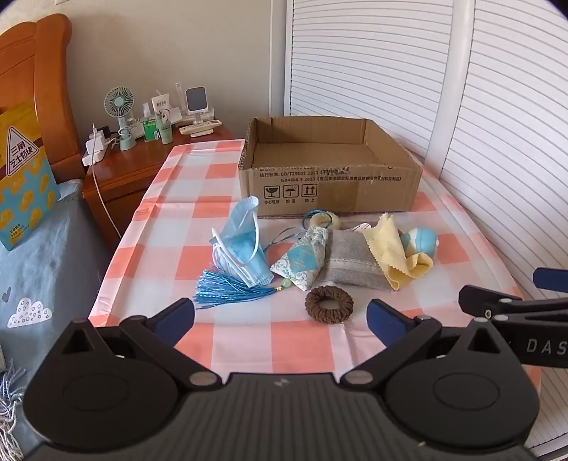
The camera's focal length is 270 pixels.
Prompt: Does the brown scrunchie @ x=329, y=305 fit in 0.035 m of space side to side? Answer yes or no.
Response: no

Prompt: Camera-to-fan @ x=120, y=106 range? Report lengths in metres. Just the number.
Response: 0.638

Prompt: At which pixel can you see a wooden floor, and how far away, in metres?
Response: can't see any wooden floor

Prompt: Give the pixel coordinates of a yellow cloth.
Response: x=394, y=251

